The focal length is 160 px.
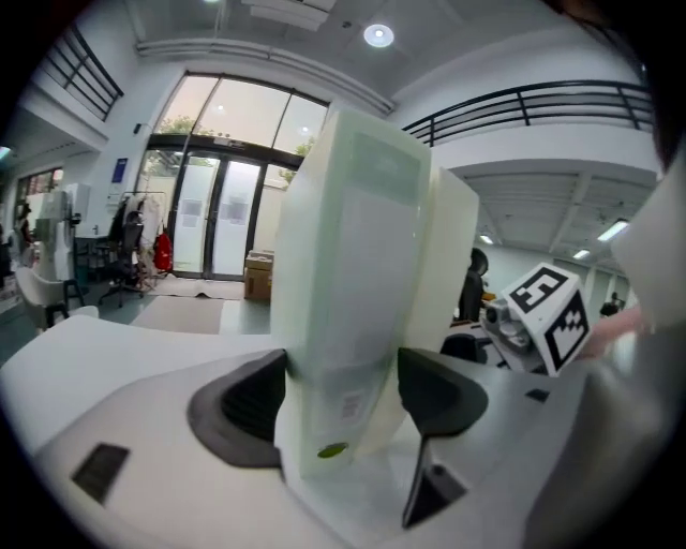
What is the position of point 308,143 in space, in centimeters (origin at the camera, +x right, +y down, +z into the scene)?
(-76.2, -275.6, 286.6)

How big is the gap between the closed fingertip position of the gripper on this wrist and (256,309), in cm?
227.9

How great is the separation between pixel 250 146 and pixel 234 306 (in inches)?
112.83

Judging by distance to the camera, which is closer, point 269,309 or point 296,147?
point 269,309

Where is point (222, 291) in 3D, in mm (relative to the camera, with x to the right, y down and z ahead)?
(-1948, 312, 2220)

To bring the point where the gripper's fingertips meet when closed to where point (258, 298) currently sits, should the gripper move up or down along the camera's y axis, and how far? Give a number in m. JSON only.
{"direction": "down", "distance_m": 0.363}

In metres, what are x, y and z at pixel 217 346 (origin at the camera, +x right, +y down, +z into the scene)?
(-0.277, 0.165, 0.279)

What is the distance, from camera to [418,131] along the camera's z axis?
2219mm

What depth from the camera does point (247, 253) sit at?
2.80 metres

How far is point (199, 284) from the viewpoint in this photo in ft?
7.21

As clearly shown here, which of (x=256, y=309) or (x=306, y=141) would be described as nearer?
(x=256, y=309)

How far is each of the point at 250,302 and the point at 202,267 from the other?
4.630ft

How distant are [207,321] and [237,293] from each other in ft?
3.14

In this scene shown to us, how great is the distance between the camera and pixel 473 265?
78.5 centimetres

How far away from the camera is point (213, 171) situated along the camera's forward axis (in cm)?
216.7

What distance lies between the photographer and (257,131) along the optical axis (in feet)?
7.62

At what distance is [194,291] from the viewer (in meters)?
1.93

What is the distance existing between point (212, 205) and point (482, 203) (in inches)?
208.10

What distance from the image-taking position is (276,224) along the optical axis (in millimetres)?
2988

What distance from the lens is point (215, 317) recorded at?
1516mm

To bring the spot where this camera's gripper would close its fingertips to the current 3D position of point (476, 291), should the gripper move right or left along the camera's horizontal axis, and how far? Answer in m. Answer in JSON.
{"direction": "right", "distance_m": 0.681}

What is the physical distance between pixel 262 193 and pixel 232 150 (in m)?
1.02

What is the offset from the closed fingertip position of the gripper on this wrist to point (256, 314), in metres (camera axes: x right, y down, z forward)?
(-1.118, 0.496, 1.763)

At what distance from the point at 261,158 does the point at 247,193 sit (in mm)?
736
